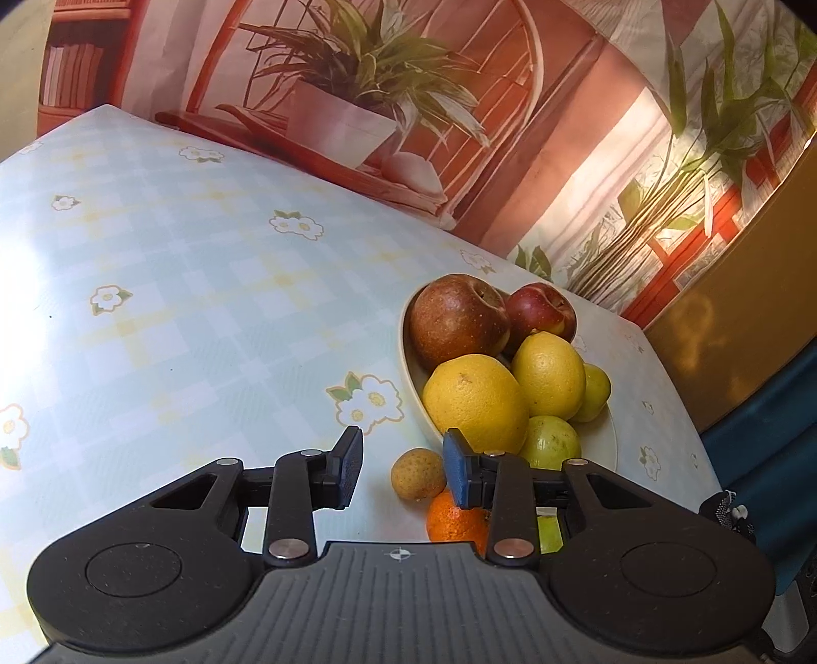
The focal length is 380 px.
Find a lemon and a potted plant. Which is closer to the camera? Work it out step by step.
Lemon: pixel (472, 395), depth ~ 17.4 cm
Potted plant: pixel (370, 79), depth ~ 35.8 cm
Depths: 17.4 < 35.8
Closer: lemon
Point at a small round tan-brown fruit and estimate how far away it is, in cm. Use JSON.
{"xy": [418, 476], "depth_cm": 16.5}
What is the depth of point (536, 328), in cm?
25.3
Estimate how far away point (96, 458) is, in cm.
11.4
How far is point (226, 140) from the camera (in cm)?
40.5
